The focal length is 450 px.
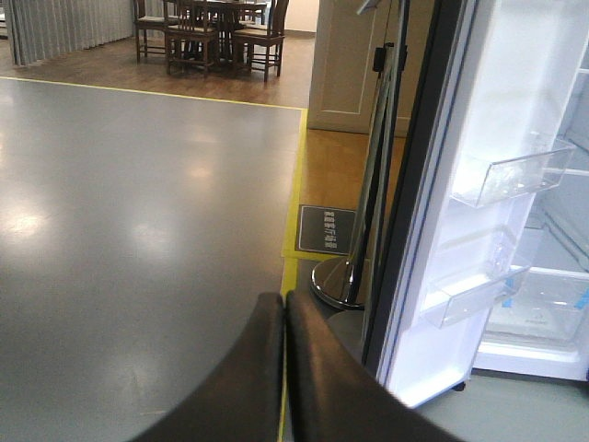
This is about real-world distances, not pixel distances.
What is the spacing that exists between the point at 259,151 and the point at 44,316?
1.792m

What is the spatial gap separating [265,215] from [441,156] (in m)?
1.453

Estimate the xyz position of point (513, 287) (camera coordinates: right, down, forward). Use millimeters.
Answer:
(545, 205, 1086)

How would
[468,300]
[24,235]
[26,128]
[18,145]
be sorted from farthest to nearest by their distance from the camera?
[26,128] > [18,145] > [24,235] > [468,300]

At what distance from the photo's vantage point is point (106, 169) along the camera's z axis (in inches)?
100.78

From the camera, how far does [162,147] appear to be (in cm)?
294.8

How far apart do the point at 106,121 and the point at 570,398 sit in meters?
3.184

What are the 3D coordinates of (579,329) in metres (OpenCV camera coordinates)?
(0.851, 0.368, 1.320)

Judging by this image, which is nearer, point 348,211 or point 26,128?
point 348,211

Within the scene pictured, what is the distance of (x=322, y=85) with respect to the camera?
3473mm

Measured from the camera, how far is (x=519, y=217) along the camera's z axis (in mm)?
1007

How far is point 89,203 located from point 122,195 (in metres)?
0.165

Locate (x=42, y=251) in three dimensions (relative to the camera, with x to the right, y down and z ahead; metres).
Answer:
(-0.939, 0.197, 1.793)

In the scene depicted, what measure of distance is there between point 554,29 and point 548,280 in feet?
2.342

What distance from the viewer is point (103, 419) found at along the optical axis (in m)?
1.150

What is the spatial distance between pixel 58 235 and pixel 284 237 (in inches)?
37.33

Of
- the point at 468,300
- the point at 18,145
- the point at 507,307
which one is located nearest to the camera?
the point at 468,300

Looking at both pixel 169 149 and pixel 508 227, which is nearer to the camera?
pixel 508 227

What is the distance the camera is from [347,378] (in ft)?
0.251

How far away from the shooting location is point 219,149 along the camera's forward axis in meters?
2.974

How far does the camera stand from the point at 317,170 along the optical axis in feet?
9.091

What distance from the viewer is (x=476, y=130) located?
0.825 meters

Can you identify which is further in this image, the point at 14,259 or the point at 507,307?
the point at 14,259
